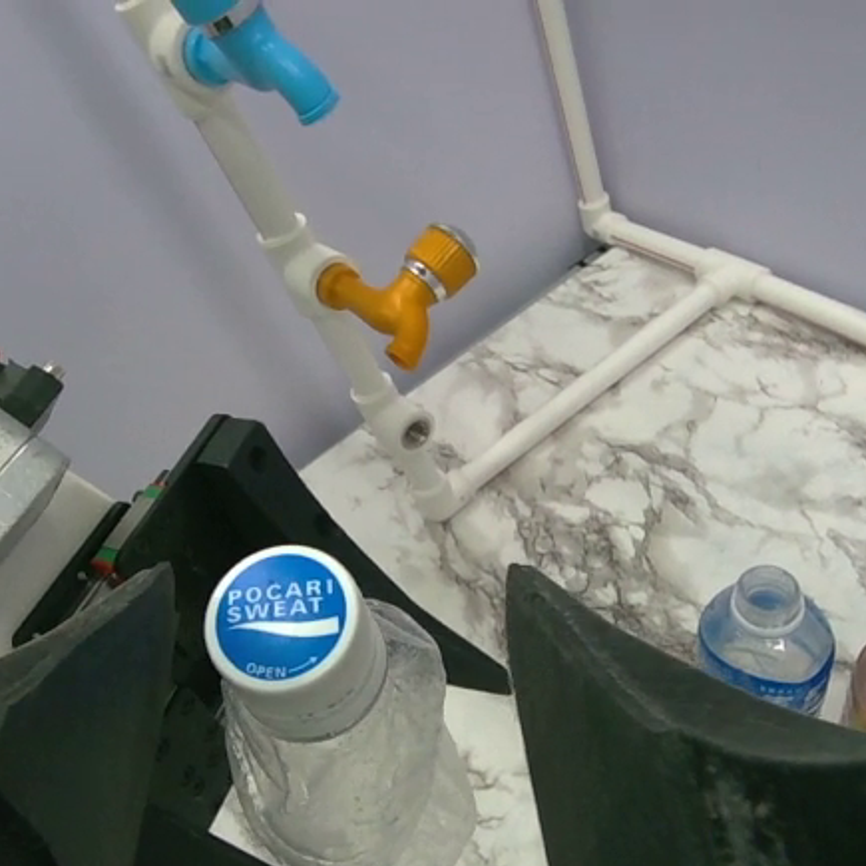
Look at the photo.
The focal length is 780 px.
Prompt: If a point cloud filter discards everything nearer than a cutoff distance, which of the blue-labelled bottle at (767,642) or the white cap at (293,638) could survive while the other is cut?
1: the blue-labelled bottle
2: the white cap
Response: 1

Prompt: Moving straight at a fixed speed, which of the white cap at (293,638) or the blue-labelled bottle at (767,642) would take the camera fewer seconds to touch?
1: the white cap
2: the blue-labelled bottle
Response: 1

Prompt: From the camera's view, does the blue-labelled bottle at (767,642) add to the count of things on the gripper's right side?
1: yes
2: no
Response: 1

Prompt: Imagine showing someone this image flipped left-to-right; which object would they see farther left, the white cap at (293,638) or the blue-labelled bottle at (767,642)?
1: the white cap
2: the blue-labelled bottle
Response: 2

